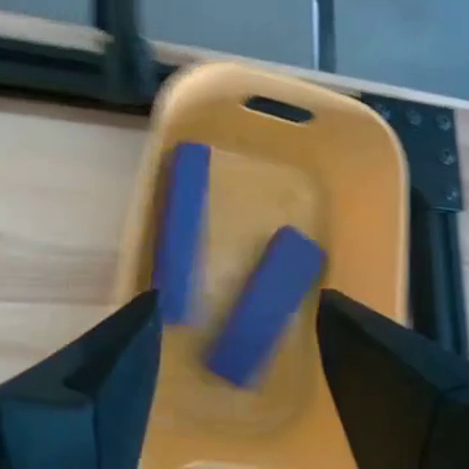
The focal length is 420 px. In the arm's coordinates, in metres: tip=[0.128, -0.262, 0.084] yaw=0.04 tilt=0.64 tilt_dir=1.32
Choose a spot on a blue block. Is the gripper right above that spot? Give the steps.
Blue block: pixel (285, 275)
Where the gripper would land: (190, 322)
Offset right in the picture ≈ 0.051 m
Offset up in the picture ≈ 0.024 m
Picture right, in the arm's axes = (cos(yaw), sin(yaw)) = (cos(0.04), sin(0.04)) = (0.999, 0.040)
Picture up, in the arm's axes = (-sin(yaw), cos(yaw)) = (-0.040, 0.999)
Move = offset right × picture right + offset up × picture up = 0.051 × (0.999, 0.040) + 0.024 × (-0.040, 0.999) = (0.050, 0.026) m
New position = tip + move = (0.128, -0.262) + (0.050, 0.026) = (0.178, -0.236) m
Distance to move = √(0.050² + 0.026²) = 0.056 m
Lined up (within 0.02 m)? 0.056 ≥ 0.02, so no
